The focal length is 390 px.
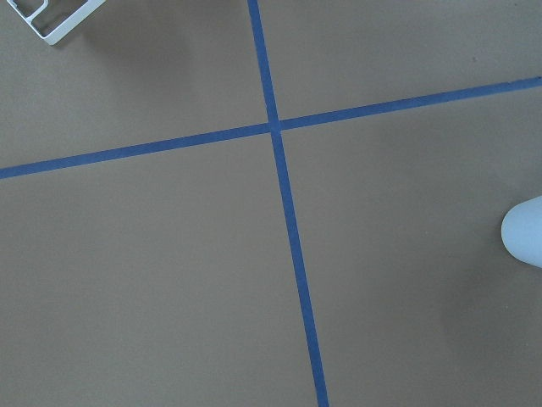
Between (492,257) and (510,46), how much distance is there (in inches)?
8.18

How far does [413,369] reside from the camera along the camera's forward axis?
37.0 centimetres

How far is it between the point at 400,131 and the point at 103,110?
0.950ft

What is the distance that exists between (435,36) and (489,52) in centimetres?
5.6

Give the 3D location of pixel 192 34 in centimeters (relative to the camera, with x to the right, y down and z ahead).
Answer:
(-7.8, -16.9, 38.9)

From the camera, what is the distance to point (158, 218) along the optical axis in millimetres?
379

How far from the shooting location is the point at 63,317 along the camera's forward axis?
1.229 feet

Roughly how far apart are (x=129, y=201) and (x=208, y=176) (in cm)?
8.0

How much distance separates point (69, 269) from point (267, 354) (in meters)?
0.20

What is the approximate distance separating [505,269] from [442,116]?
15.7 centimetres

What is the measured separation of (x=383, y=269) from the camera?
0.38 metres

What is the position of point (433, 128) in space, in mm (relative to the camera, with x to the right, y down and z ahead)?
(157, -75, 382)

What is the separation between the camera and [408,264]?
375mm

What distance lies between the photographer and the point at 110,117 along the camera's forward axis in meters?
0.39

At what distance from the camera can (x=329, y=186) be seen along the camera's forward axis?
38.0 centimetres

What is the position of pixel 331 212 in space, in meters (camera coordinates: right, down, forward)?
(0.058, 0.006, 0.379)

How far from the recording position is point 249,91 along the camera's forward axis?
0.39 m

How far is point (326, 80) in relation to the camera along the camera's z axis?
385 mm
